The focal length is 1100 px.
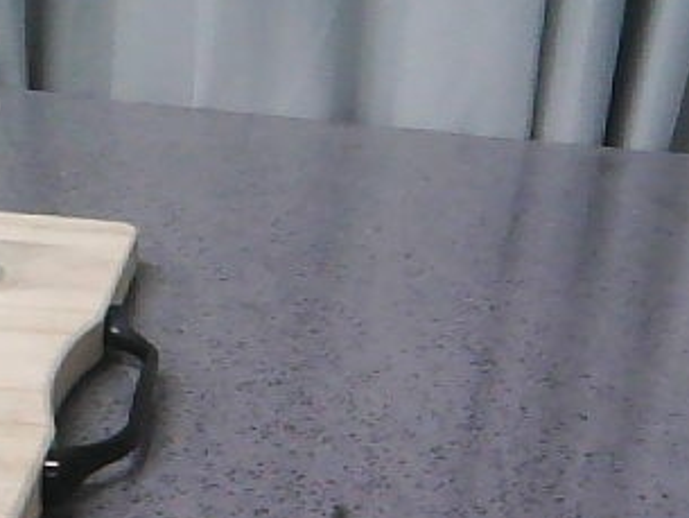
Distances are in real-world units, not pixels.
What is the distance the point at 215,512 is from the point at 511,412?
11.9 cm

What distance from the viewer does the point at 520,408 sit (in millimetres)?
375

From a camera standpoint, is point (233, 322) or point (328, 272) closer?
point (233, 322)

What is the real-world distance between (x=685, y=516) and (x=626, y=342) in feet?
0.419

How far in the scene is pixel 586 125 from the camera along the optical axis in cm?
76.9

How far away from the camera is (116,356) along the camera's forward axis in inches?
14.82

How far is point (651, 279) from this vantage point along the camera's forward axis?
513mm

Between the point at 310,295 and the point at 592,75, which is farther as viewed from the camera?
the point at 592,75

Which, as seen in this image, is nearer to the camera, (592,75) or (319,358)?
(319,358)

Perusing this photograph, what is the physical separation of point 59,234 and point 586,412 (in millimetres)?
214

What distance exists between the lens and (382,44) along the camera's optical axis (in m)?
0.762

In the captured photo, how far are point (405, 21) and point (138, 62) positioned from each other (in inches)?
7.32

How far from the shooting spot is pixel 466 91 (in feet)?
2.499

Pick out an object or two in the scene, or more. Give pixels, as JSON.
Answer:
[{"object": "black handle", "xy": [105, 424]}]

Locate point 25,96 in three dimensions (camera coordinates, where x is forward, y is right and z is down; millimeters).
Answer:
(733, -210, -107)

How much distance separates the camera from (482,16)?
74.3 centimetres

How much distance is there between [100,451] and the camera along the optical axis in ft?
0.965

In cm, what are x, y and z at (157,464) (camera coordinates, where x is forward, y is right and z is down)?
(31.4, -5.4, 5.9)
